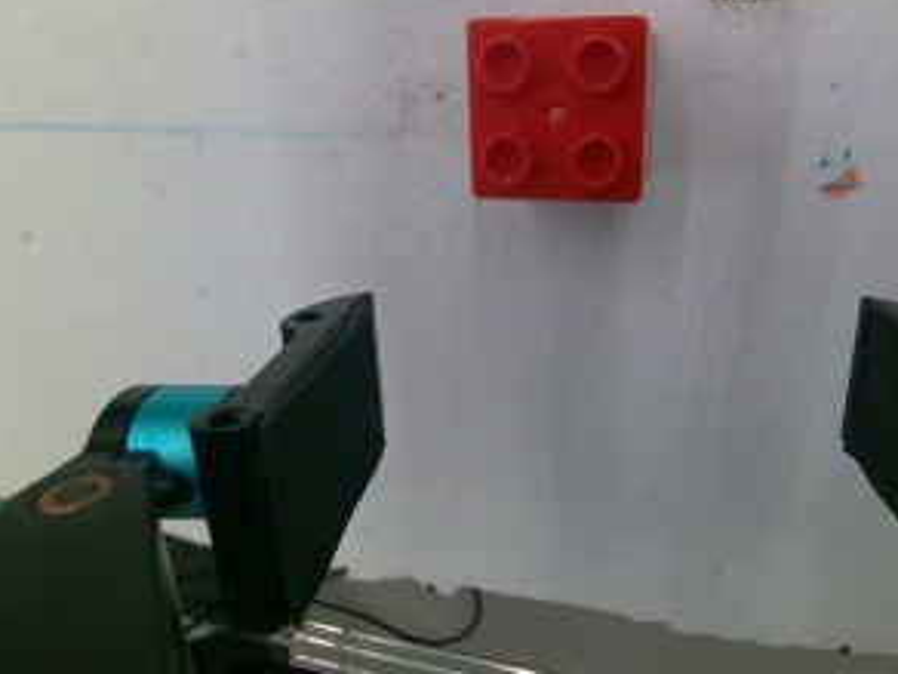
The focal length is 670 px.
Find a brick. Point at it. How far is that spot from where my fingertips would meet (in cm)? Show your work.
Where the fingertips would meet: at (608, 343), depth ~ 11.2 cm
Brick: at (564, 109), depth ~ 11.8 cm
Forward = object depth - fingertip depth = 11.8 - 11.2 = 0.6 cm
Right of the fingertips ~ -0.7 cm
Down from the fingertips ~ -4.1 cm
Straight-line distance = sqrt(forward**2 + right**2 + down**2) = sqrt(0.6**2 + (-0.7)**2 + (-4.1)**2) = 4.2 cm
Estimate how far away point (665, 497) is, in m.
0.183
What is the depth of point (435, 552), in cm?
20.4
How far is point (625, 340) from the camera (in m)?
0.172
